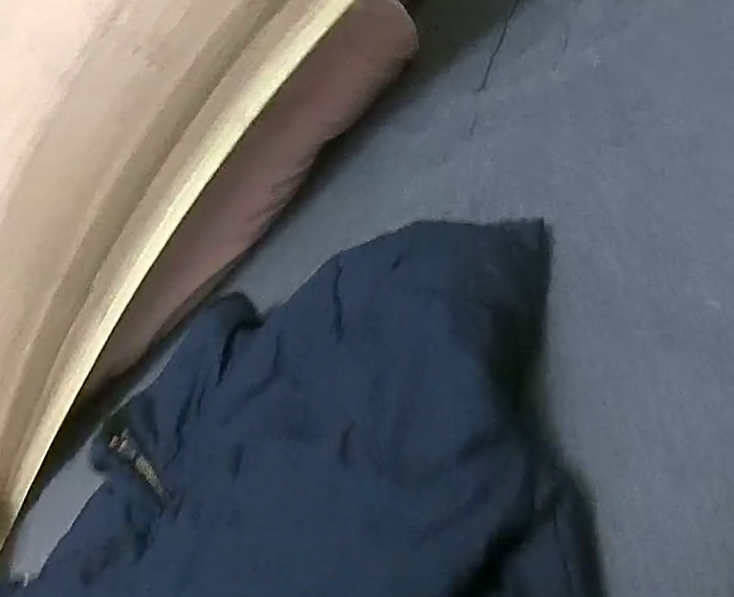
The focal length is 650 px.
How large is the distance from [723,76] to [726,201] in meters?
0.10

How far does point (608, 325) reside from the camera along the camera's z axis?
0.24 meters

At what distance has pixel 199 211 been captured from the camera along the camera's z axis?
0.60 metres

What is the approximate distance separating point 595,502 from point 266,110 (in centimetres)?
47.5

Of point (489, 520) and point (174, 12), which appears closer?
point (489, 520)

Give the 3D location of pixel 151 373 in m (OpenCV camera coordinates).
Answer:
(-0.223, 0.071, 0.636)

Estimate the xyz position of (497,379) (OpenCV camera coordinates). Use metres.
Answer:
(0.049, 0.030, 0.234)

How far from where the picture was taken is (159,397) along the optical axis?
0.43 m

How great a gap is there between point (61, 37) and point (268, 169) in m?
0.24

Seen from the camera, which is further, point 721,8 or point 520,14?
point 520,14

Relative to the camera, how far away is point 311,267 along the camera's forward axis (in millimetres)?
495

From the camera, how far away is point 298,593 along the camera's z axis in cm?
24.1

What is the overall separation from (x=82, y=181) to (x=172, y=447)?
27.6 cm

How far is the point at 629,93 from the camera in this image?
1.100 ft

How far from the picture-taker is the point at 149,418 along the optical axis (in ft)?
1.38

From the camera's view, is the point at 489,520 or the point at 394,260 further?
the point at 394,260

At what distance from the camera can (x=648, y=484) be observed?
187 millimetres

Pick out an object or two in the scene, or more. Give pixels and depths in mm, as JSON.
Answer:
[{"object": "mauve pillow", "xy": [313, 132], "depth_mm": 609}]
